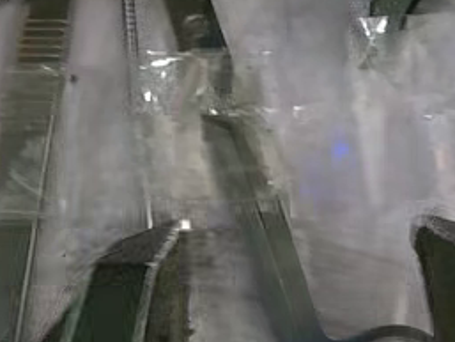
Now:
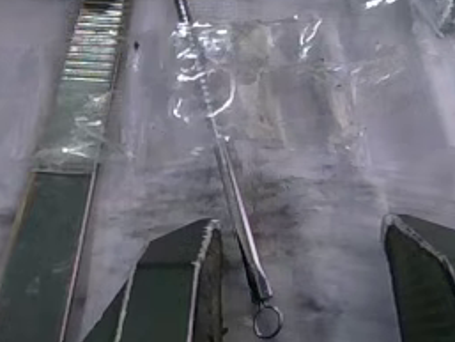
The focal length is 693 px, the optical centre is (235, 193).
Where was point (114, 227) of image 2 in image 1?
[52, 283]
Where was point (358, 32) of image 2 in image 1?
[294, 64]
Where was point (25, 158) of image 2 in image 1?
out of view
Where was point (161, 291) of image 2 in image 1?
on the gripper
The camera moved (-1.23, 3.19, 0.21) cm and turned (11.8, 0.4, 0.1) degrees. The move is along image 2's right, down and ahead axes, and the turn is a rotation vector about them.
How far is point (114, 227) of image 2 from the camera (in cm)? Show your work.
Match in image 1: (52, 283)
Lens distortion: small
With the camera's turn undone = (52, 283) rotated by (-11.8, -0.4, -0.1) degrees = (38, 435)
Disparity in y = 435 - 227 = 208 px
Pixels from centre = 435 - 193 = 242 px
Depth = (focal length * move down - pixels from centre * move ahead) / disparity = (693 * 3.19 - 242 * 0.21) / 208 = (2210.67 - 50.82) / 208 = 2159.85 / 208 = 10.4 cm
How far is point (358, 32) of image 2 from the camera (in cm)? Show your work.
Match in image 1: (294, 64)
Lens distortion: small
With the camera's turn undone = (294, 64) rotated by (-11.8, -0.4, -0.1) degrees = (288, 208)
Disparity in y = 208 - 32 = 176 px
Pixels from centre = 208 - 193 = 15 px
Depth = (focal length * move down - pixels from centre * move ahead) / disparity = (693 * 3.19 - 15 * 0.21) / 176 = (2210.67 - 3.15) / 176 = 2207.52 / 176 = 12.5 cm
